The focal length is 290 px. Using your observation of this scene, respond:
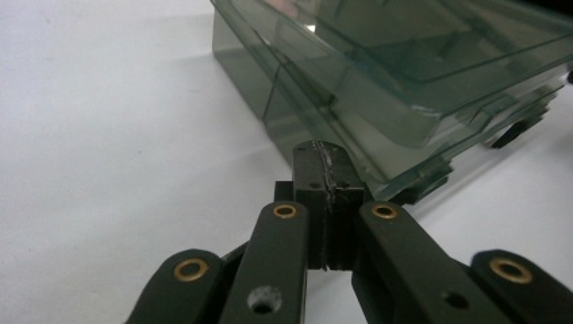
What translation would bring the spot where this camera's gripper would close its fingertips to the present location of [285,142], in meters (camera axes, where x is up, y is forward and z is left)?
(0.017, 0.026, 0.010)

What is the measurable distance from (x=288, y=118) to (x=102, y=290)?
9.2 cm

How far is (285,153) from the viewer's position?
144 millimetres

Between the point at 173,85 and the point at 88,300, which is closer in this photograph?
the point at 88,300

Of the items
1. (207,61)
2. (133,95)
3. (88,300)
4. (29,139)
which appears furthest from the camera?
(207,61)

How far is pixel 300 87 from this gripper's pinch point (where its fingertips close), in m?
0.04

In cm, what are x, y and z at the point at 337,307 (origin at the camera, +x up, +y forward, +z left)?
(-5.7, 11.4, -2.0)

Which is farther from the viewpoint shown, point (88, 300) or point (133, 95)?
point (133, 95)

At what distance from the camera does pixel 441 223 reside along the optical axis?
0.502 feet

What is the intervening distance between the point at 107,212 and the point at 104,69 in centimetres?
8.0

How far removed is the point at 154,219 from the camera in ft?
0.37

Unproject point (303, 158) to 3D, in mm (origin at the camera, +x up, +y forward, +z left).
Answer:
(1, 93, -5)

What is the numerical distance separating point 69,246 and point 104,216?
14 millimetres

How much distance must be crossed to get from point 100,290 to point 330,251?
0.08 m

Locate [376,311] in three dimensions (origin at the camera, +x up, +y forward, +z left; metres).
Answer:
(-0.033, 0.065, -0.020)

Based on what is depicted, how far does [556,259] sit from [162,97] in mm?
229

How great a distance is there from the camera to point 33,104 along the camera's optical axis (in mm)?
127

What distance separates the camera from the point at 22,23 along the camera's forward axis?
150 mm

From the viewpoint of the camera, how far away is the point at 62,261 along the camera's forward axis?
0.10 metres

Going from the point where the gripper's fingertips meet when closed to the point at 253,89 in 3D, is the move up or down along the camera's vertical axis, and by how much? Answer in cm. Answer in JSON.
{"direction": "up", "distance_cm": 4.4}

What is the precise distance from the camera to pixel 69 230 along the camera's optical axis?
104 millimetres

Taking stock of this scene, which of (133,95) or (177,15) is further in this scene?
(177,15)

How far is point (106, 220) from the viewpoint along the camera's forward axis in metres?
0.11

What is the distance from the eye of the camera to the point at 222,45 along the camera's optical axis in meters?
0.16

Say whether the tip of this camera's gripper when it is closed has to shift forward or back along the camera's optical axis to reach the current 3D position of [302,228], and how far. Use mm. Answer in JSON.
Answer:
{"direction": "back", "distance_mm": 49}

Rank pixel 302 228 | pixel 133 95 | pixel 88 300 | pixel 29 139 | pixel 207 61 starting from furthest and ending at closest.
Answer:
pixel 207 61, pixel 133 95, pixel 29 139, pixel 88 300, pixel 302 228

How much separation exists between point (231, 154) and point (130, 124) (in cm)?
4.8
